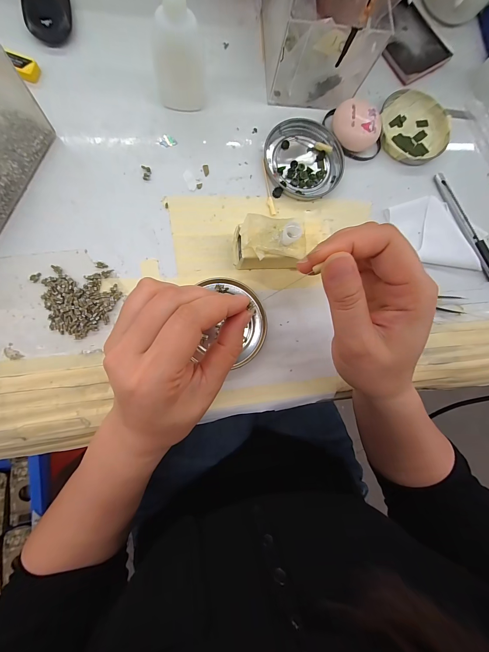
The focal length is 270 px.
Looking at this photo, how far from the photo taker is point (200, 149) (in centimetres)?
25.6

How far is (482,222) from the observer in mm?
304

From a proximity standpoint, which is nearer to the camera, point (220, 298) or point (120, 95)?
point (220, 298)

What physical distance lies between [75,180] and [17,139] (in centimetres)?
4.8

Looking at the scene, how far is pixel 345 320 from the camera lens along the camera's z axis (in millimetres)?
153

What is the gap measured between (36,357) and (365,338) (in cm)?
24.9

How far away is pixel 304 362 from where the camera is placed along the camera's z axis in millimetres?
250

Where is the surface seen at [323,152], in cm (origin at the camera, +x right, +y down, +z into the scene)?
(7.9, -17.3, 26.8)

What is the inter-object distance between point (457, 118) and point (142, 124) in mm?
344

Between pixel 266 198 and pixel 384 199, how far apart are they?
0.129m

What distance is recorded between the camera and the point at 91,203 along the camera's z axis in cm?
23.8

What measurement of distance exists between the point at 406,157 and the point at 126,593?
0.449 m

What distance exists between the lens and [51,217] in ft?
0.760

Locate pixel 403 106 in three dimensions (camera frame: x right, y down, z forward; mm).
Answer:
(171, -237, 290)

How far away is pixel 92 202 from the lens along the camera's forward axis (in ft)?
0.782

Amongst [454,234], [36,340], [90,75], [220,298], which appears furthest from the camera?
[454,234]

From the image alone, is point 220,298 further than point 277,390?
No

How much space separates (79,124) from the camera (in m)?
0.242

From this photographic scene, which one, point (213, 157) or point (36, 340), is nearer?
point (36, 340)

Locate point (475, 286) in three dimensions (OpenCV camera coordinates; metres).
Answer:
(0.245, -0.041, 0.284)

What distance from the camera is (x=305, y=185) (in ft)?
0.875

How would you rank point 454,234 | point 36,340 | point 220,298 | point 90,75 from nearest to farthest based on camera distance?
point 220,298 < point 36,340 < point 90,75 < point 454,234

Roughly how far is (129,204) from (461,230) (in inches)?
13.22
